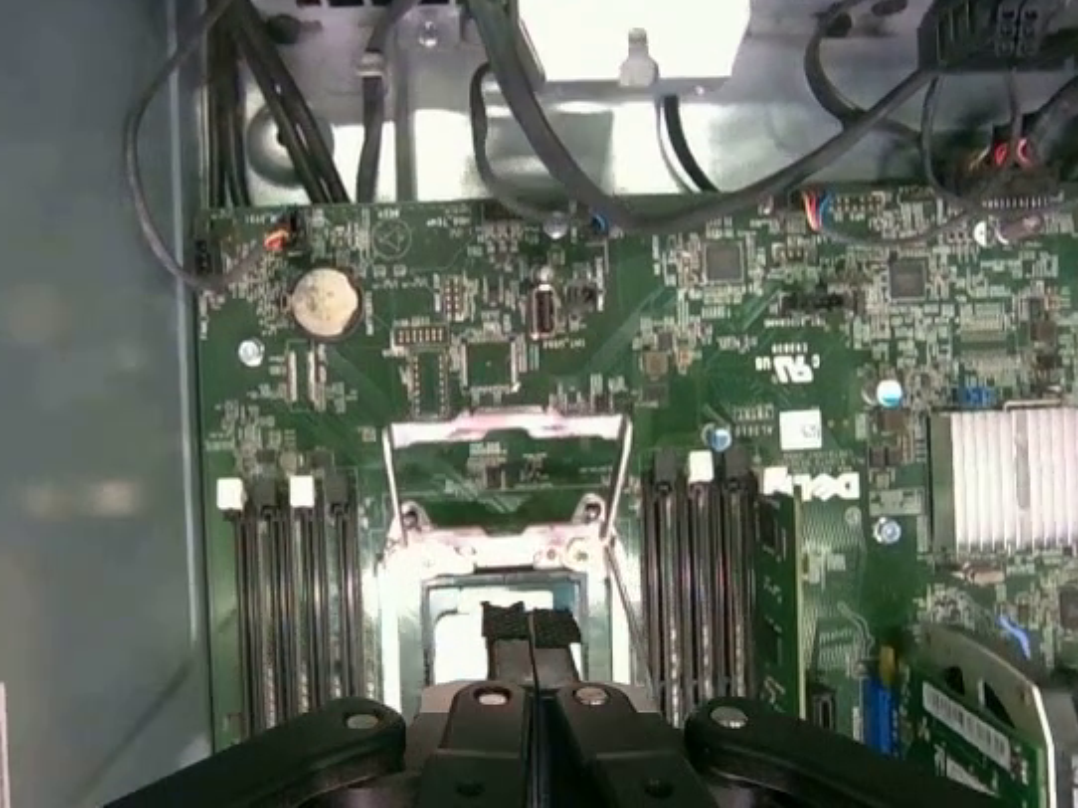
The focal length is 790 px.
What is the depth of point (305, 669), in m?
0.240
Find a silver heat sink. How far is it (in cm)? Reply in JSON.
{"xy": [1013, 480], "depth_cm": 23.9}
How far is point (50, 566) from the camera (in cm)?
15.7
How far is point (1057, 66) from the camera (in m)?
0.193
